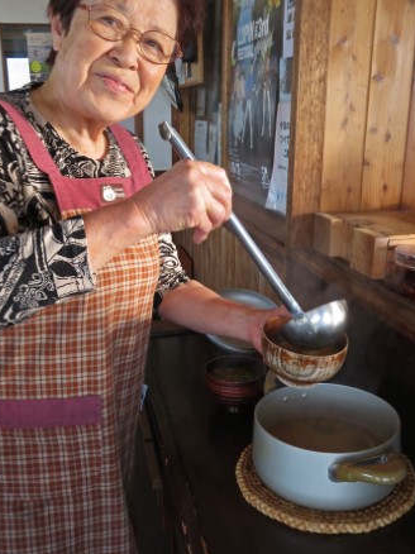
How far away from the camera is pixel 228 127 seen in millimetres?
2249

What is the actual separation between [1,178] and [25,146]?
0.09m

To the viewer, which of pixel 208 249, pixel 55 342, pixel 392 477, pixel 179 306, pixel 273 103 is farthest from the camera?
pixel 208 249

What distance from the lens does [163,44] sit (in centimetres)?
105

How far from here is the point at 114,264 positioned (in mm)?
1091

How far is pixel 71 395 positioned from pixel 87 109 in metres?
0.54

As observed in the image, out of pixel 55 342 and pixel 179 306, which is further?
pixel 179 306

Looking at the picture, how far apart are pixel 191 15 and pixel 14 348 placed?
0.74m

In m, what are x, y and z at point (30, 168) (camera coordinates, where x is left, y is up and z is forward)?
(0.31, 0.19, 0.98)

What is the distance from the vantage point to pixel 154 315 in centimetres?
253

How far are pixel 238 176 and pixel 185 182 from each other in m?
1.35

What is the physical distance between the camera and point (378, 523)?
2.78 ft

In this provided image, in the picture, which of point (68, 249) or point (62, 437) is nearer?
point (68, 249)

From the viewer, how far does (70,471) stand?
43.5 inches

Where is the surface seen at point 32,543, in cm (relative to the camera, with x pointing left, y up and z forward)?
(36, -54, 111)

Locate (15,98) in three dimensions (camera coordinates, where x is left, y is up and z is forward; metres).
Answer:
(0.36, 0.34, 1.05)

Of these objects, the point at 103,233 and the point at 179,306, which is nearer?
the point at 103,233

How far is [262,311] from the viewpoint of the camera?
1180 millimetres

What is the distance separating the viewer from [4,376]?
101 cm

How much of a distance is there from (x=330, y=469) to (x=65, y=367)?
0.51 metres

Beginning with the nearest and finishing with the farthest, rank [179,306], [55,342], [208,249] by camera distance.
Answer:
[55,342] < [179,306] < [208,249]

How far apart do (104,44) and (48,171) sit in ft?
0.80

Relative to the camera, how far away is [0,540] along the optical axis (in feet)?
3.60
